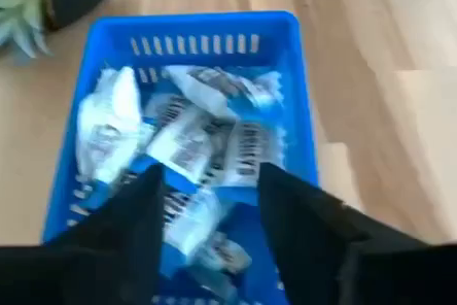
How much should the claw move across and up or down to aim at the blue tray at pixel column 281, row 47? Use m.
0.042 right / 0.028 up

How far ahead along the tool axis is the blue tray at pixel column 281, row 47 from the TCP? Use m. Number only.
0.087

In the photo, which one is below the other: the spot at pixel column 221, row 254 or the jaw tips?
the spot at pixel column 221, row 254

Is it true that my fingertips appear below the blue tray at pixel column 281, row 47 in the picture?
yes

